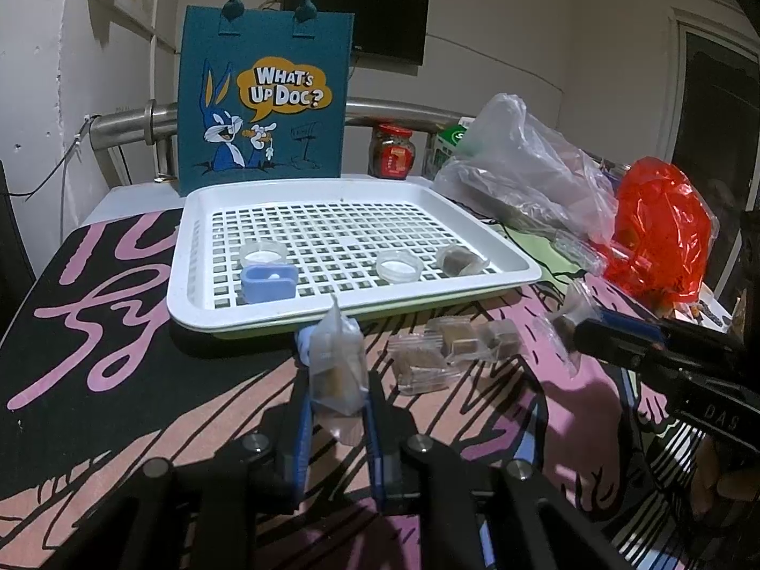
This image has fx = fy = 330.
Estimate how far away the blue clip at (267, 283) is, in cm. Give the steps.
Physical size ≈ 3.9 cm
Opposite edges: (241, 283), (296, 283)
Size in the image = 296 - 241 = 55 px
Depth = focal length · physical size / size in the image = 330 · 3.9 / 55 = 23.4 cm
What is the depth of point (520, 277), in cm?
25.5
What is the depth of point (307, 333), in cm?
19.5
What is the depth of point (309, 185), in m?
0.401
